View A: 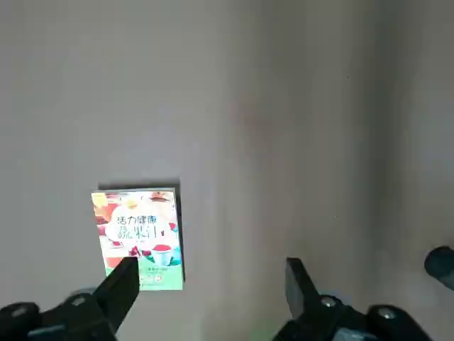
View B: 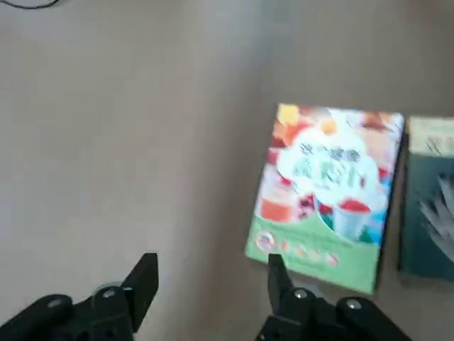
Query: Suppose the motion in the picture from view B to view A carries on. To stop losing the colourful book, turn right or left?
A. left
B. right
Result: A.
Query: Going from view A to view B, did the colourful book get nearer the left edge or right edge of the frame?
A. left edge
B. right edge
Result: B.
